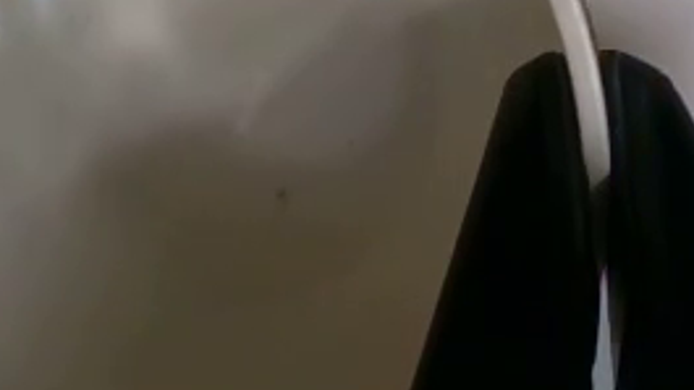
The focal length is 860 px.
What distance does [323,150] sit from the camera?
19.3cm

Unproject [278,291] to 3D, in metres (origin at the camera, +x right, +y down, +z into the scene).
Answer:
(-0.013, 0.020, 0.191)

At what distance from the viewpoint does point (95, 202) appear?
20.2cm

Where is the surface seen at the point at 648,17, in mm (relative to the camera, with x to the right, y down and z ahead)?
(66, -39, 177)

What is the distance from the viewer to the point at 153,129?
20.3 cm

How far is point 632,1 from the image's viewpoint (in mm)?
178

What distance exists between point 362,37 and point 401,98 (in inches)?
0.63

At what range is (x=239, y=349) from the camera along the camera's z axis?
7.37 inches

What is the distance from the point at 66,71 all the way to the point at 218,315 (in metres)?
0.06

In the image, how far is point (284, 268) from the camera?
192mm

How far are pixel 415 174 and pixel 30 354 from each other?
84mm

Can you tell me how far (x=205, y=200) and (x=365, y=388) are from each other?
0.191 feet

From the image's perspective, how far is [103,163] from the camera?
7.99 inches

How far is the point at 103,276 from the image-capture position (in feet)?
0.65

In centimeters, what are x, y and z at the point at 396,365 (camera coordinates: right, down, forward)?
(1.1, 3.2, 17.0)

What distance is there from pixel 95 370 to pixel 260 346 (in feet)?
0.11

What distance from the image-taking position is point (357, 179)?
0.620ft

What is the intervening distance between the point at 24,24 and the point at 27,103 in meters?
0.02
